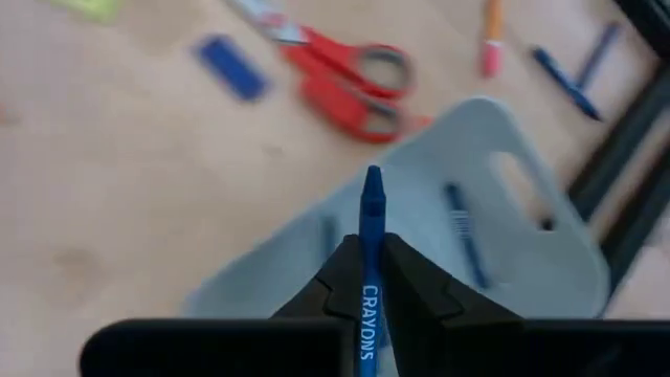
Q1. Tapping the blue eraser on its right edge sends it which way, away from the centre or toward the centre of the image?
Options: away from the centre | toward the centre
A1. away from the centre

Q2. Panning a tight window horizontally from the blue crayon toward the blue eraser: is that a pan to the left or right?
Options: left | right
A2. left

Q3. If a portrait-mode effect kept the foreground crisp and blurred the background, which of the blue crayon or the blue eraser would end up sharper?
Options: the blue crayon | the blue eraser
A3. the blue crayon

